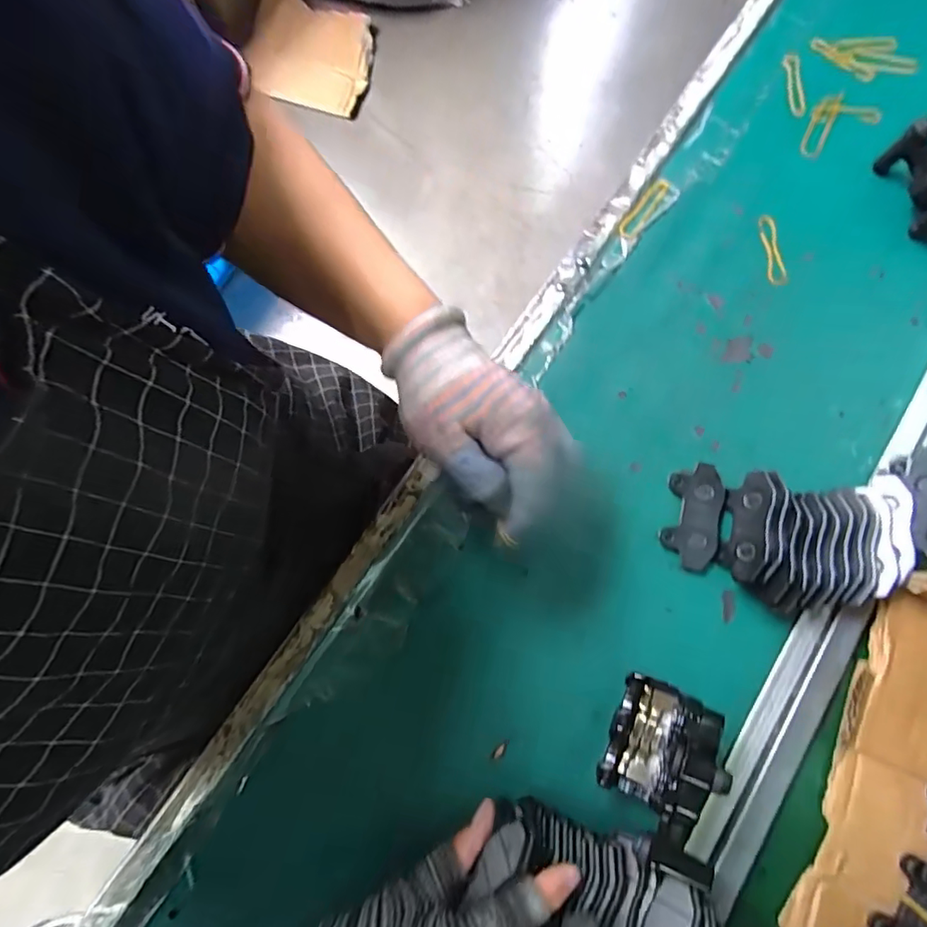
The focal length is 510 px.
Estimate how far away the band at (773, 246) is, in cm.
40.9
